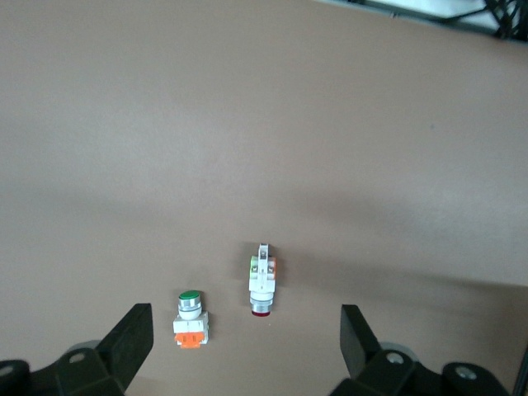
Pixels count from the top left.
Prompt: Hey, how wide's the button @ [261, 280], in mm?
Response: 31 mm

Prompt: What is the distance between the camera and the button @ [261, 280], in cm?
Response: 37.3 cm

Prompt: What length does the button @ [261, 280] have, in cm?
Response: 8.6 cm

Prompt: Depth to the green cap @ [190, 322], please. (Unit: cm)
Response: 38.7 cm

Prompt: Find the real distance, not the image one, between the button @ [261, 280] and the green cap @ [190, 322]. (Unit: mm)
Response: 104 mm

